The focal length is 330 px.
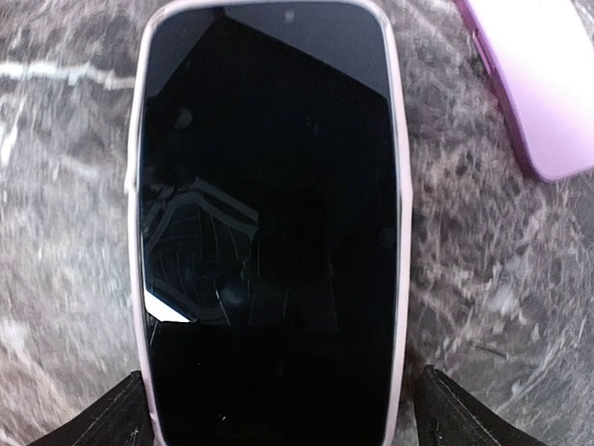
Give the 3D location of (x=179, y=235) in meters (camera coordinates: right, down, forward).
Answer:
(-0.033, 0.003, 0.087)

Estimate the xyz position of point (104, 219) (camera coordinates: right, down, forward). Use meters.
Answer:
(-0.062, -0.001, 0.093)

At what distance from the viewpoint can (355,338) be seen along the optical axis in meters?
0.089

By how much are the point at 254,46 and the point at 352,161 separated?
0.146 ft

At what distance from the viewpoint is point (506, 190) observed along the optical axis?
98mm

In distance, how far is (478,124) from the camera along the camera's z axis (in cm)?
9.8

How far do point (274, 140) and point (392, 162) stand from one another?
33 millimetres

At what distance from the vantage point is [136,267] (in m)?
0.088

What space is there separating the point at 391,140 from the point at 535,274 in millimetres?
74

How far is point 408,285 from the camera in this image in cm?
9.0

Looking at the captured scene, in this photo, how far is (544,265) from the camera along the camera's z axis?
0.323 feet

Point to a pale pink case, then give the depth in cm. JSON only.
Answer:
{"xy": [270, 216], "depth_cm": 8.8}

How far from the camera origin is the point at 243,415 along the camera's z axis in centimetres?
8.8

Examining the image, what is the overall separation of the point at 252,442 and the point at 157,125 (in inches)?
3.99

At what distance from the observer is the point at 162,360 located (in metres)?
0.087
